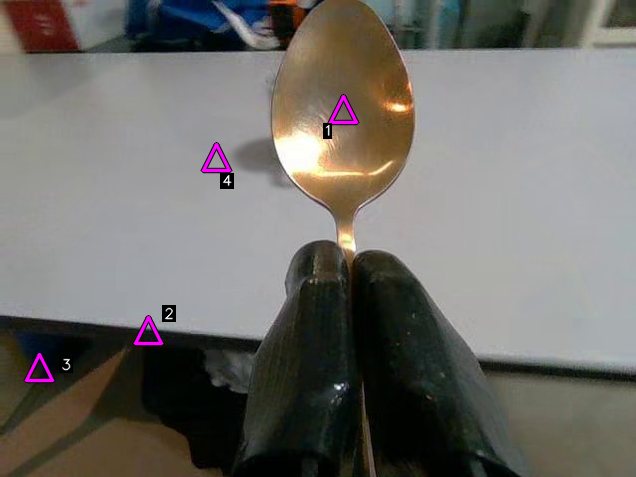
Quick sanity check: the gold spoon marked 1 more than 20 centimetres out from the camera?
No.

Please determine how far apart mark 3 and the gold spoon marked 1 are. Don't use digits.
One hundred eleven centimetres.

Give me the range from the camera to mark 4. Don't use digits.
Thirty-nine centimetres.

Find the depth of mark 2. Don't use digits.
Twenty-three centimetres.

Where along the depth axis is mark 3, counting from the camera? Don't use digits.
Ninety-four centimetres.

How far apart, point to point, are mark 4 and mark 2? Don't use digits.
Twenty centimetres.

